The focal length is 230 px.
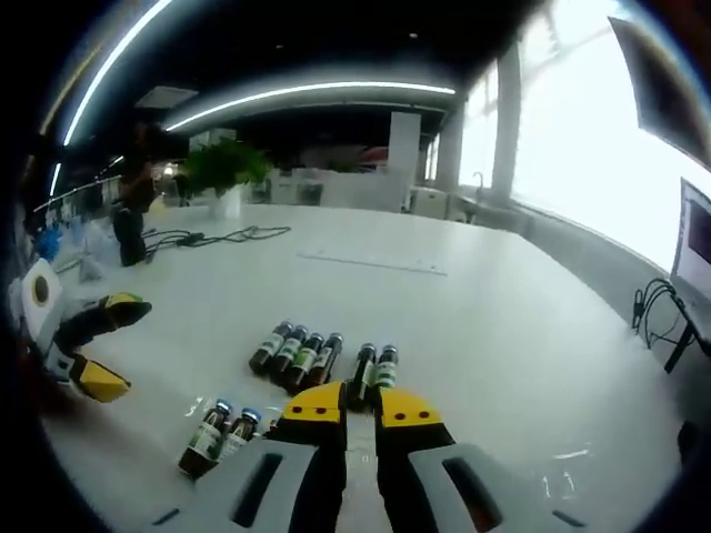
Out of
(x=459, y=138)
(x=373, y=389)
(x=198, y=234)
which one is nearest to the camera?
(x=373, y=389)

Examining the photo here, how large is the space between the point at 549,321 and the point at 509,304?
0.256 feet

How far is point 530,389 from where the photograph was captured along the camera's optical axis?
178 millimetres

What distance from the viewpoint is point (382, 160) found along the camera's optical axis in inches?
166.88

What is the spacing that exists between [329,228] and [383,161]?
4.173 metres

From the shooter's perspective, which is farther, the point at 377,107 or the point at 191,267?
the point at 377,107

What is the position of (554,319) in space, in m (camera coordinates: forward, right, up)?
(0.294, 0.310, -0.075)

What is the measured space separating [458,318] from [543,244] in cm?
135.9

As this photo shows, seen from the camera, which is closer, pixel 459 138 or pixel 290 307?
pixel 290 307

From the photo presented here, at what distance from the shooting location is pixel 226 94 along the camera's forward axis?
9.259 ft

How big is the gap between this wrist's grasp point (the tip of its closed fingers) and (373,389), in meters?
0.058

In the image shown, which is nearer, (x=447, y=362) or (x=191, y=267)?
(x=447, y=362)

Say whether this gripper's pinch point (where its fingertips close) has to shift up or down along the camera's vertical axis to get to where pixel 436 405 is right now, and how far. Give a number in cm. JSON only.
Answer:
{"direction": "down", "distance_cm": 5.8}

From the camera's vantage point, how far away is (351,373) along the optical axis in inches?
8.01

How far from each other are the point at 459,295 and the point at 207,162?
85.5cm

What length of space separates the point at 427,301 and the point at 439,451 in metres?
0.284

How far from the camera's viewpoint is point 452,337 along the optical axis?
0.260 metres

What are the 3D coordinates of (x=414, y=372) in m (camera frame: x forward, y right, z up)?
(0.209, 0.045, -0.095)

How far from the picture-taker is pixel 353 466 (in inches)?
4.75

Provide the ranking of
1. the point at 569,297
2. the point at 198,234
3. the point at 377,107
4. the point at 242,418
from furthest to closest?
the point at 377,107 → the point at 198,234 → the point at 569,297 → the point at 242,418

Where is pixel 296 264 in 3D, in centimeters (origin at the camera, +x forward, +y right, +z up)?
(41.4, -13.1, 1.6)

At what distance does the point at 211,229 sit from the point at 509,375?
79.8 centimetres

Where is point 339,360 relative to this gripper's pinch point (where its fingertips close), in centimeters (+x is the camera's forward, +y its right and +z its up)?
(9.0, -3.9, -2.9)

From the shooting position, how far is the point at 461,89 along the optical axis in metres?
2.867

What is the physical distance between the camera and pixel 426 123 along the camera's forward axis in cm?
413.3

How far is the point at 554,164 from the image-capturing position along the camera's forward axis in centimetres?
100.1

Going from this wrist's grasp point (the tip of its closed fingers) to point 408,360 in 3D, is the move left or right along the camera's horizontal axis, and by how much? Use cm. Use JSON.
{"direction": "right", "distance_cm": 2.9}
